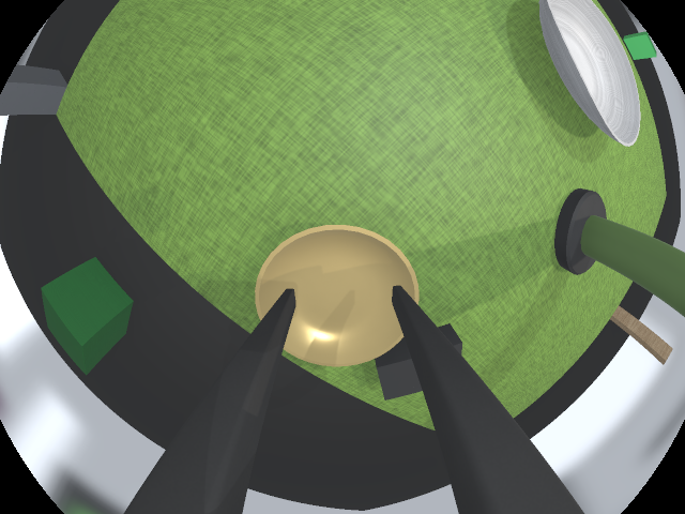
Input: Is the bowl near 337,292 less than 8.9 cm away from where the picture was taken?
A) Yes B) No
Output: B)
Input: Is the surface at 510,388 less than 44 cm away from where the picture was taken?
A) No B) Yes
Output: B)
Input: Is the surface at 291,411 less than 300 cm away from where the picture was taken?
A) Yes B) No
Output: A)
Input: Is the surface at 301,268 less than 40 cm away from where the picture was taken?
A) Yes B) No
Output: A)
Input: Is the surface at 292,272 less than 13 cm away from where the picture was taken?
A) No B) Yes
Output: A)
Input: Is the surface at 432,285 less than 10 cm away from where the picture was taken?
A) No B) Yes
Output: A)
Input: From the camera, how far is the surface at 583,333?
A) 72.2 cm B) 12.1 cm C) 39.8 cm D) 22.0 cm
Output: D)
